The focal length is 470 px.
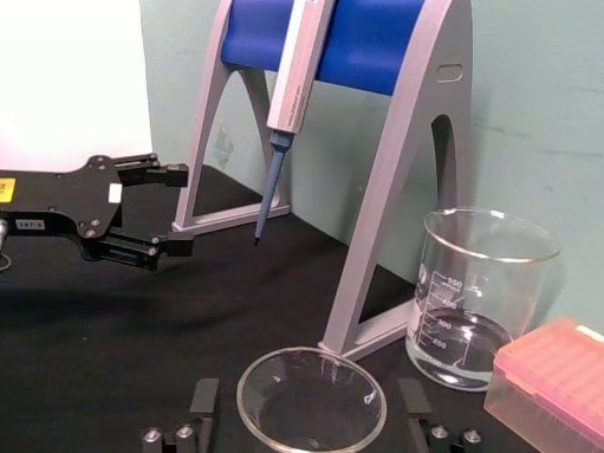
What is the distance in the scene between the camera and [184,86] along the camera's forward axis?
860mm

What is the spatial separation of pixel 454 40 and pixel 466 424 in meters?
0.261

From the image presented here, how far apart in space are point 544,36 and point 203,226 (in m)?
0.400

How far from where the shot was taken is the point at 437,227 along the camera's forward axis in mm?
371

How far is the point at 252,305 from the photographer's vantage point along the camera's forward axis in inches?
17.28

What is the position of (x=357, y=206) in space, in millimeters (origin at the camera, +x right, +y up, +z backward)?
(64, 23, -550)

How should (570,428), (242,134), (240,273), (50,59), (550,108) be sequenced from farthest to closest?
(50,59) > (242,134) > (240,273) > (550,108) > (570,428)

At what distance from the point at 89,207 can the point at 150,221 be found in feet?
0.925

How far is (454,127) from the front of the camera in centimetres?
34.7

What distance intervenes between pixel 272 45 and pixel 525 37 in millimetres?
214

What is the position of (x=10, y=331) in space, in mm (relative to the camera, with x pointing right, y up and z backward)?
(-246, -89, -378)

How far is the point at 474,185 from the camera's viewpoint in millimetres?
418

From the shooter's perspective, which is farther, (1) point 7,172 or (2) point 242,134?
(2) point 242,134

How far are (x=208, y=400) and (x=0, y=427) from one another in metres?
0.230

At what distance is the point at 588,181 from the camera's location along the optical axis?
0.343 m

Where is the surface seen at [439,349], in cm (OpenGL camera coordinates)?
(10.2, -9.2, -34.7)

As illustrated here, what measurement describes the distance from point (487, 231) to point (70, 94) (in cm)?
89.0

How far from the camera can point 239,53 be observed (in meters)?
0.486

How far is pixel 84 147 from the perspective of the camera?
3.288 ft

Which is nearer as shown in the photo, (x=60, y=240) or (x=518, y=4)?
(x=518, y=4)

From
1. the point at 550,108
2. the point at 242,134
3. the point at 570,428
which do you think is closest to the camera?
the point at 570,428

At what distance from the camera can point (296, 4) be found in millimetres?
368

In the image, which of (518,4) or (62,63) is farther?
(62,63)
